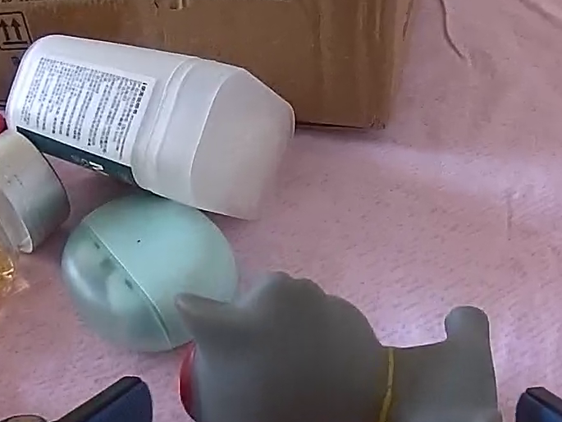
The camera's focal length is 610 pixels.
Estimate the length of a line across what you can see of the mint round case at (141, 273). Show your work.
Physical size ≈ 5.0 cm
Endpoints: (87, 325), (205, 215)
Size in pixels = √((205 − 87)² + (325 − 215)²) = 161 px
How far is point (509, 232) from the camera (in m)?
0.21
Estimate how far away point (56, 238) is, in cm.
20.3
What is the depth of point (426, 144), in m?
0.24
